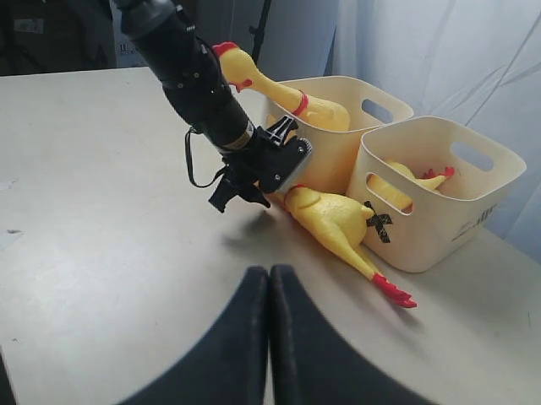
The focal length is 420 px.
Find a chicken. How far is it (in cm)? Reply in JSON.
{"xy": [335, 218], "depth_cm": 54.4}
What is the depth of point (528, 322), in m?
0.550
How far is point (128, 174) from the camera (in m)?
0.661
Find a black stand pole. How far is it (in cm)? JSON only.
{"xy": [258, 33], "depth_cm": 122.7}
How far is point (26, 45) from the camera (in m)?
1.684
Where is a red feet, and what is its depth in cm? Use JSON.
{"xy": [397, 295], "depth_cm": 49.7}
